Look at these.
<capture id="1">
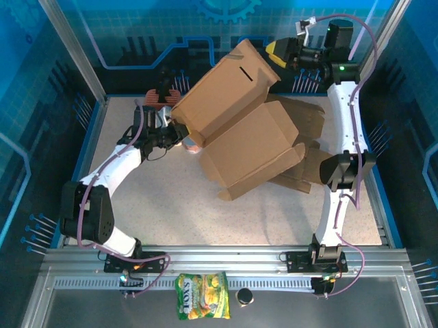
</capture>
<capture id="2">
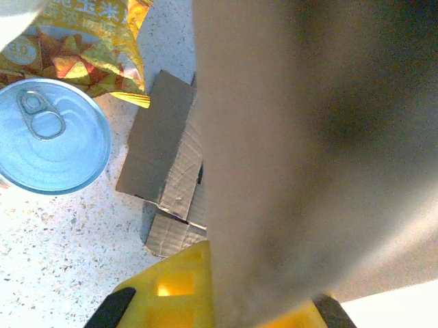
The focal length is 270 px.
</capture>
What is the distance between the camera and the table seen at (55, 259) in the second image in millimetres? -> 217 mm
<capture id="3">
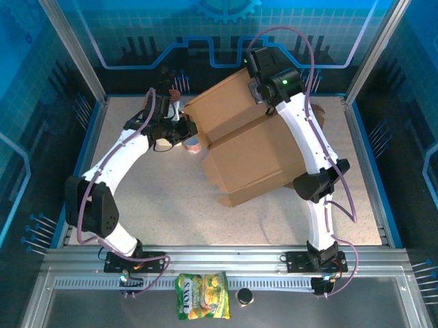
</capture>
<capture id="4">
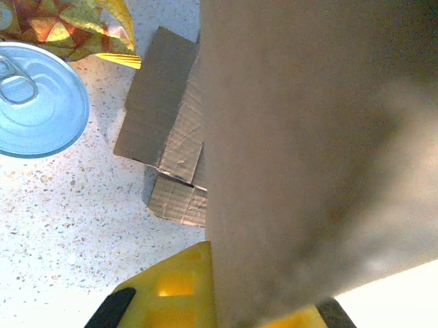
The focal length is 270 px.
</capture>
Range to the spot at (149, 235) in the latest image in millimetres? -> 294 mm
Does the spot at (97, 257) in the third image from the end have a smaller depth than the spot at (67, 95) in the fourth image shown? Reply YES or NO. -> NO
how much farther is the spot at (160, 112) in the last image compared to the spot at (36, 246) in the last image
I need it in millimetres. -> 68 mm
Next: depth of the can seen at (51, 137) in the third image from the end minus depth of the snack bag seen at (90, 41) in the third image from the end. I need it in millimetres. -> -55 mm
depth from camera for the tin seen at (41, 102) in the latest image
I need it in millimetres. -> 177 mm
